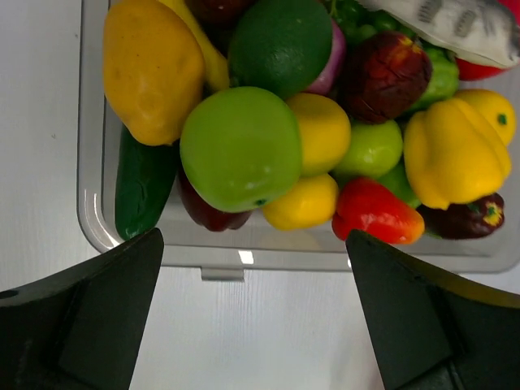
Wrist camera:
### If a function returns true when its first argument is farther from the camera, does `check(the red fruit at (367, 207), the green apple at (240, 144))` return true?
yes

### If the rule is 'grab the red fruit at (367, 207) unless it is farther from the camera than the green apple', should the red fruit at (367, 207) be grabbed?
no

### If the arm picks up objects in order from the left of the image to the right, which does it grab first, the red fruit at (367, 207) or the green apple?
the green apple

### If the image were displayed upside down on a monitor, which of the green apple or the red fruit at (367, 207) would a viewer see further down the screen?
the green apple

### Sweeping your eyes across from the left edge, would the red fruit at (367, 207) be seen after or before the midpoint?
after

